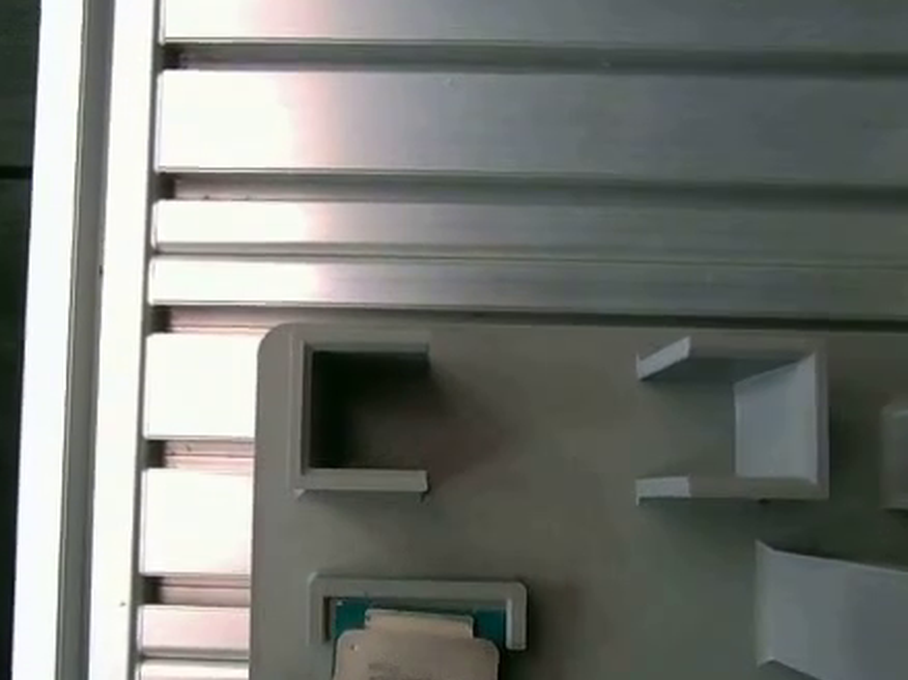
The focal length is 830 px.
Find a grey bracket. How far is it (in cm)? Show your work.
Position in the image: (776, 372)
Endpoints: (731, 336), (733, 498)
Size in pixels = sqrt((733 - 731)**2 + (498 - 336)**2) = 162 px
True size ~ 3.8 cm
Distance from the camera = focal length * true size / size in pixels = 830 * 3.8 / 162 = 19.5 cm
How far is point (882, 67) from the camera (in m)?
0.241
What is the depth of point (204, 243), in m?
0.245
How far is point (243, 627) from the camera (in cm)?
23.9
